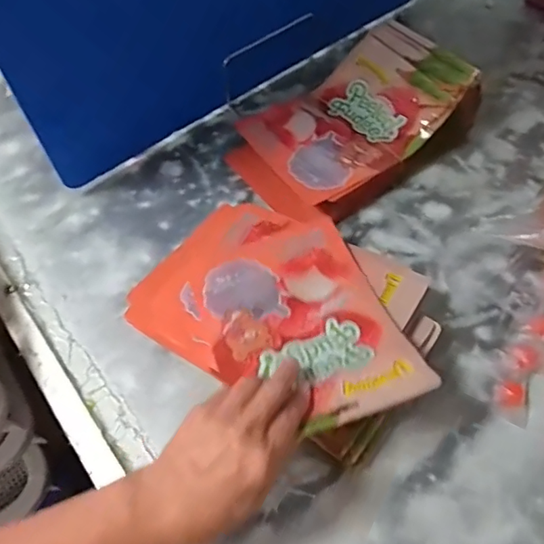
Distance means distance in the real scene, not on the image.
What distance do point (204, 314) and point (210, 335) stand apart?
0.073 feet

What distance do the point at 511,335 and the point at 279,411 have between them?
25.6 cm

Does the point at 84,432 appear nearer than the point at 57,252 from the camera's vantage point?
Yes

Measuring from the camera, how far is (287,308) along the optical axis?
0.476 m

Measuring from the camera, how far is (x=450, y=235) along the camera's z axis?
55.0 cm

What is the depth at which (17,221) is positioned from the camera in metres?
0.597

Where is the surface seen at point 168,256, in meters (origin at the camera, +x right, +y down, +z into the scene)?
(-0.111, -0.017, 0.553)

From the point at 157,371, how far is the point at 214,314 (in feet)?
0.258

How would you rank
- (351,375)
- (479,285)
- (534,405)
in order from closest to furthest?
(351,375) → (534,405) → (479,285)

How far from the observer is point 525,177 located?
23.36 inches

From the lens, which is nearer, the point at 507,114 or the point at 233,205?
the point at 233,205

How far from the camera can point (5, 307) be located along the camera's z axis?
1.759 ft

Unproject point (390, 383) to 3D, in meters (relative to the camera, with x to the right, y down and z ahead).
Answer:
(0.091, 0.086, 0.395)

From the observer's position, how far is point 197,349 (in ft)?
1.564

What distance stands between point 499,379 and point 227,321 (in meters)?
0.252

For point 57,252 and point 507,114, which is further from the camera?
point 507,114

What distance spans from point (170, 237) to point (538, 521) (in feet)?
1.426

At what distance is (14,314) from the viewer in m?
0.531

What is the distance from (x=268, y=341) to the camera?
17.95 inches

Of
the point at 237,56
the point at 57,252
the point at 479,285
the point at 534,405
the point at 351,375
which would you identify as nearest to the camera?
the point at 351,375

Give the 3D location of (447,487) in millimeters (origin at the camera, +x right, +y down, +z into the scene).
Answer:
(145, 178, 425)

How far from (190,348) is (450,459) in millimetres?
247

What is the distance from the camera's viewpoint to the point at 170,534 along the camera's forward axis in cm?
31.6
